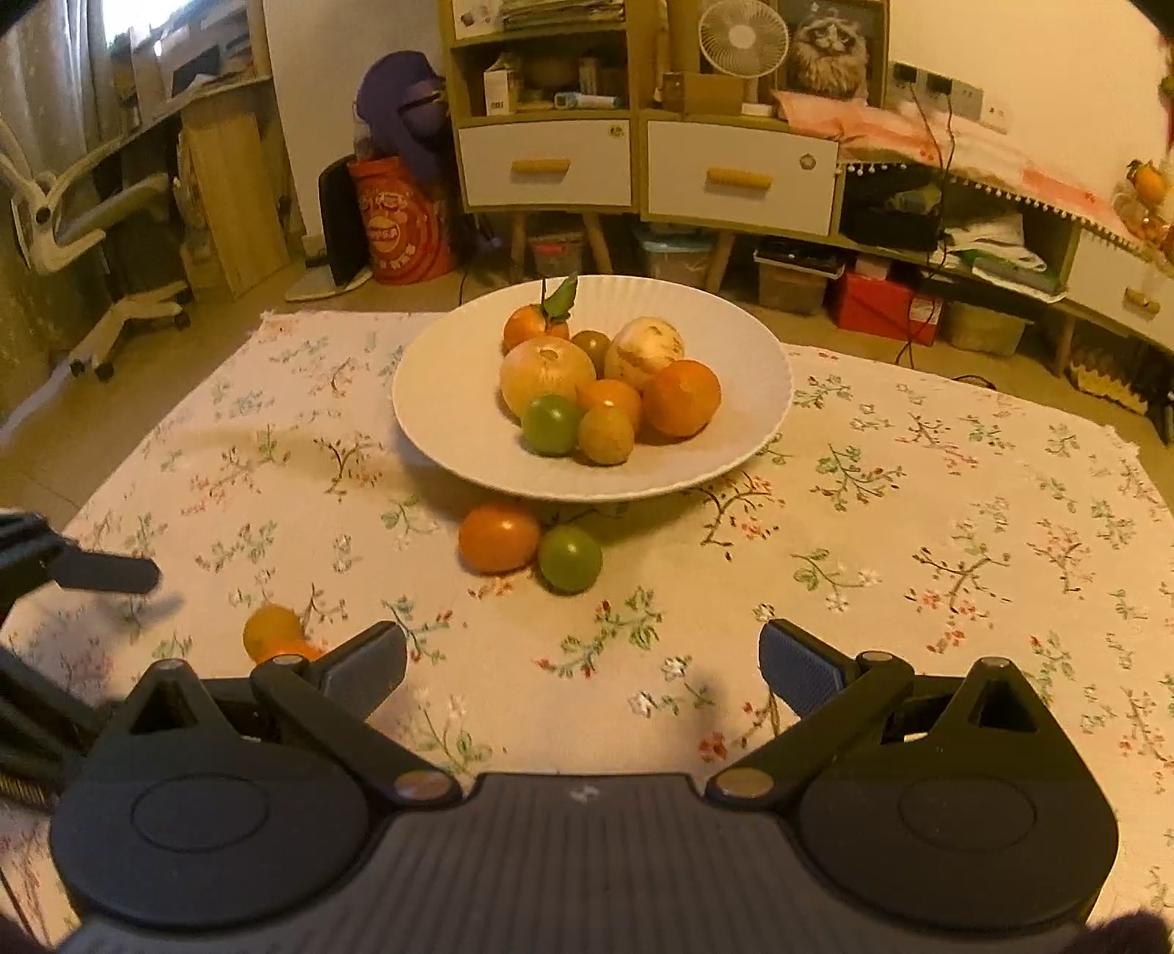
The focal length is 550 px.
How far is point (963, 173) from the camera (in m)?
0.689
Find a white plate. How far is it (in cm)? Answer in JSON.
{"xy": [450, 412], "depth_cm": 27.6}
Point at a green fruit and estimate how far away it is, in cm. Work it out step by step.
Location: (569, 555)
Opposite edges: (545, 536), (593, 584)
Size in pixels = √((593 − 545)² + (584 − 536)²) = 68 px
Real size ≈ 2.8 cm
Distance = focal length × real size / size in pixels = 550 × 2.8 / 68 = 22.6 cm
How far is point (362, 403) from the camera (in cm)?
32.8
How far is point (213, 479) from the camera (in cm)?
28.6
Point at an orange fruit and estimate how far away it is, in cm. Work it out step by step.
Location: (682, 395)
Opposite edges: (653, 427), (710, 369)
Size in pixels = √((710 − 653)² + (427 − 369)²) = 81 px
Real size ≈ 3.9 cm
Distance = focal length × real size / size in pixels = 550 × 3.9 / 81 = 26.5 cm
